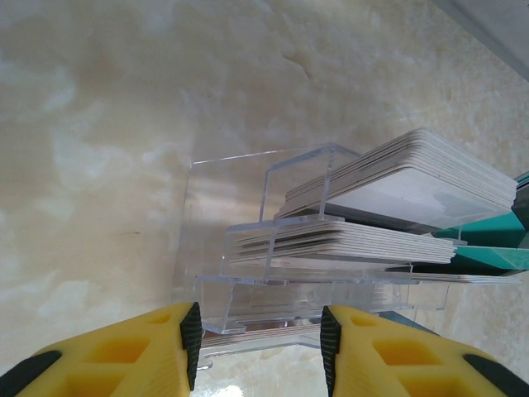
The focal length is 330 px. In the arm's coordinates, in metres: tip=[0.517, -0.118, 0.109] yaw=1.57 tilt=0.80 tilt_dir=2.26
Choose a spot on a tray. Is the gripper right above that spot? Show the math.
Tray: at (232, 190)
Going straight down, the gripper lands at: (150, 270)
Error right in the picture ≈ 0.047 m
Error up in the picture ≈ 0.042 m
Picture right, in the arm's axes = (cos(yaw), sin(yaw)) = (cos(1.57), sin(1.57)) = (0.001, 1.000)
Picture up, in the arm's axes = (-sin(yaw), cos(yaw)) = (-1.000, 0.001)
Move = error right × picture right + error up × picture up = 0.047 × (0.001, 1.000) + 0.042 × (-1.000, 0.001) = (-0.042, 0.047) m
Goal = tip + move = (0.517, -0.118) + (-0.042, 0.047) = (0.475, -0.071) m
Length of the move = √((-0.042)² + 0.047²) = 0.063 m
Lined up (within 0.02 m)? 0.063 ≥ 0.02, so no
